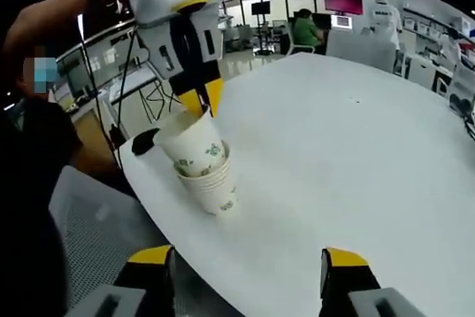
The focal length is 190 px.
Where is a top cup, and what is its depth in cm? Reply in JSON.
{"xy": [189, 140], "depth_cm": 18.9}
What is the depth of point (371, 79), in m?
0.650
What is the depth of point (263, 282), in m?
0.199
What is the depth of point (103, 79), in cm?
402.2
